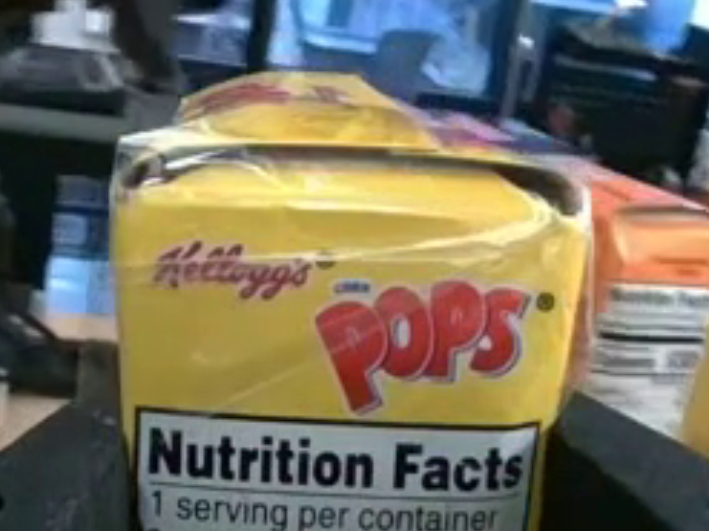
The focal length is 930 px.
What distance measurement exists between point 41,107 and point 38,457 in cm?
106.5

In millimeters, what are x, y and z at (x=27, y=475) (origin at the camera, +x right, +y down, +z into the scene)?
(-26, 17, 73)

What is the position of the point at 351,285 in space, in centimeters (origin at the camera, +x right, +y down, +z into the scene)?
(0.0, 0.2, 8.0)

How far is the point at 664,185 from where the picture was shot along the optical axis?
2.423m

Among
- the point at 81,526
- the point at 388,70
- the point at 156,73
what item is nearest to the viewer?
the point at 81,526

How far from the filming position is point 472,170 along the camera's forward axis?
8.4 centimetres

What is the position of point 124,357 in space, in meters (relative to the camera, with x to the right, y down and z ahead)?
(-0.020, 0.008, 0.079)

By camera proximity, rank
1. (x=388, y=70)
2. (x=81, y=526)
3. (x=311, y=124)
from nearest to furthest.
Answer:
(x=81, y=526) → (x=311, y=124) → (x=388, y=70)

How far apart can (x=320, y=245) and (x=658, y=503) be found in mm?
32

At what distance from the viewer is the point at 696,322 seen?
26.5 centimetres

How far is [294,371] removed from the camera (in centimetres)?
8.1

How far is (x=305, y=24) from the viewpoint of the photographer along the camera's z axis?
143.04 inches

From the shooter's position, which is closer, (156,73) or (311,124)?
(311,124)

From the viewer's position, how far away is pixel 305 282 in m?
0.079

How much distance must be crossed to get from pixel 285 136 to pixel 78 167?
39.04 inches

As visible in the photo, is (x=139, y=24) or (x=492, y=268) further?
(x=139, y=24)

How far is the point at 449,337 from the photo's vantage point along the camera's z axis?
82mm

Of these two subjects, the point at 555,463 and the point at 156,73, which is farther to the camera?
the point at 156,73

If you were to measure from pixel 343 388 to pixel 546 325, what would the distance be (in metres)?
0.018

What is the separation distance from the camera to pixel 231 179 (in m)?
0.080

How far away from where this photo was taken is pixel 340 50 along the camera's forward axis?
12.107 feet

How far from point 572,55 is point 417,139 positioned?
7.547 feet
